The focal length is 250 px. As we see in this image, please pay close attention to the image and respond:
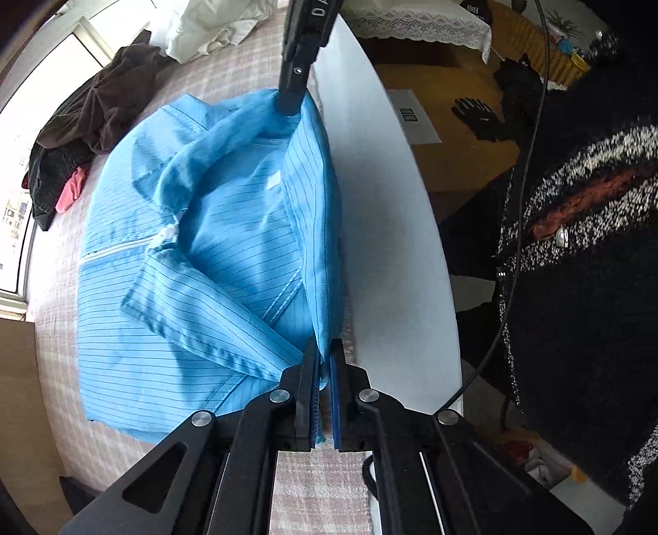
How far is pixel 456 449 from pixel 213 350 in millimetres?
125

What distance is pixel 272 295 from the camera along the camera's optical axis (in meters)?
0.144

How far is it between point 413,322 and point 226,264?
4.99 inches

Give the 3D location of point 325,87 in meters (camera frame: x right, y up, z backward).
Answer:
(-0.001, 0.200, -0.211)

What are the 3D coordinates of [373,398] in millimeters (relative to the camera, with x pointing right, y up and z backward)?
(15, -37, -72)

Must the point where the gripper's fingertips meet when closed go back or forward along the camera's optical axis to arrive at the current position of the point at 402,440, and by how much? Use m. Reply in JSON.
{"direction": "back", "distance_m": 0.078}

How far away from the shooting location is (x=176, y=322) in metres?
0.129

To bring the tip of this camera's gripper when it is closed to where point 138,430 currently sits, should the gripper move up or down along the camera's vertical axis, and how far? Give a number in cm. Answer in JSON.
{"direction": "down", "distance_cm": 8.8}

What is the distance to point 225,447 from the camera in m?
0.056

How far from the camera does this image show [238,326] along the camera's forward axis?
0.404 feet

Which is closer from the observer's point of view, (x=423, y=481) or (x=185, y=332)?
(x=423, y=481)

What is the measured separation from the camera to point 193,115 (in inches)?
7.80

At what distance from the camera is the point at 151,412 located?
0.438 feet

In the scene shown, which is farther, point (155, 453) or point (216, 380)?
point (216, 380)

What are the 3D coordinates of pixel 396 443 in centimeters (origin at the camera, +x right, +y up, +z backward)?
(1.7, -4.0, -5.1)

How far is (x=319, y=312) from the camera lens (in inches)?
4.17

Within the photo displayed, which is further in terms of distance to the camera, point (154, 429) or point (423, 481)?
point (154, 429)

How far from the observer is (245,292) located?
5.69 inches

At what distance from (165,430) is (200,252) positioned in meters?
0.132

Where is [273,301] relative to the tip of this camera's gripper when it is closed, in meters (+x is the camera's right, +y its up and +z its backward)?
(-0.030, 0.022, -0.013)

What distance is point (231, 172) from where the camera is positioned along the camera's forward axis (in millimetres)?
174

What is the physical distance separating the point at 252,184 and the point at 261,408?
0.152 m

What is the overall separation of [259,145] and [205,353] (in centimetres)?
16.3

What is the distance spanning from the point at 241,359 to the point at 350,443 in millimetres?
86

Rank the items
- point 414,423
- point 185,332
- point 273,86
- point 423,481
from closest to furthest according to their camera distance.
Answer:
point 423,481 < point 414,423 < point 185,332 < point 273,86

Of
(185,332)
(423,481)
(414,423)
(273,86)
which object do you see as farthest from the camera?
(273,86)

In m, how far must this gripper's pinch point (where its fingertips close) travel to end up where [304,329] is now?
0.016
